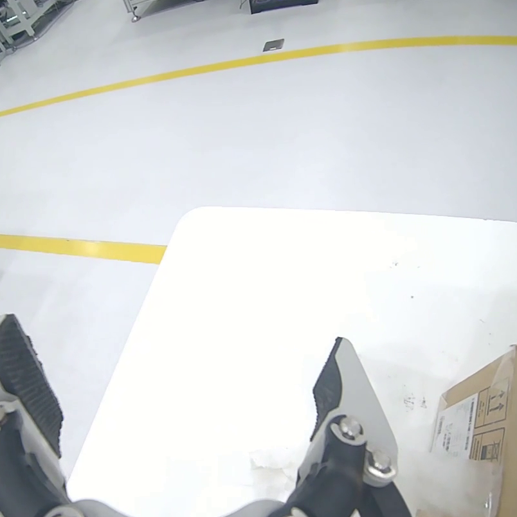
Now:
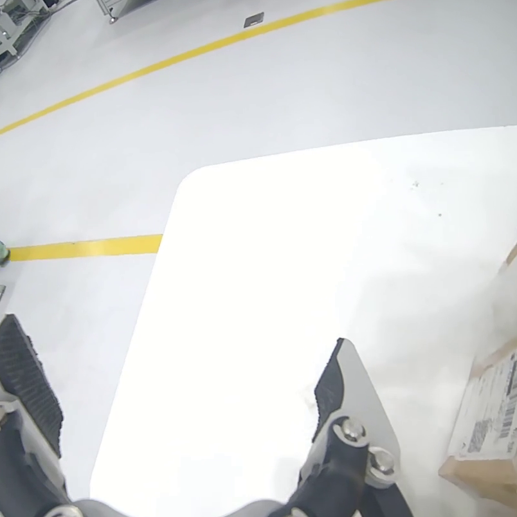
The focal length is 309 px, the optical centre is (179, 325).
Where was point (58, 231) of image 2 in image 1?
[53, 225]
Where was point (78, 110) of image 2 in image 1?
[89, 104]
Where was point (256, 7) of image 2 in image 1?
[277, 32]
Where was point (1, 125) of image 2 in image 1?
[8, 106]
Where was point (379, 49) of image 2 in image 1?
[388, 96]
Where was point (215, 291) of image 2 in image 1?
[199, 334]
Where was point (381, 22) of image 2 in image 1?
[394, 69]
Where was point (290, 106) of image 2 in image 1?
[296, 139]
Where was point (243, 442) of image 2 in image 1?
[206, 483]
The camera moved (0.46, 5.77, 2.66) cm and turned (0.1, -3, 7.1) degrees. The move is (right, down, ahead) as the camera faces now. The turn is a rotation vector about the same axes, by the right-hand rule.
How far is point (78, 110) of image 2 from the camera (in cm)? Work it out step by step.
Same point in image 1: (89, 104)
Lens distortion: too large to triangulate
Depth by eye ≈ 219.0 cm
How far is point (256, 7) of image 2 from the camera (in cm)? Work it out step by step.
Same point in image 1: (277, 32)
Lens distortion: too large to triangulate
Depth by eye ≈ 178.3 cm
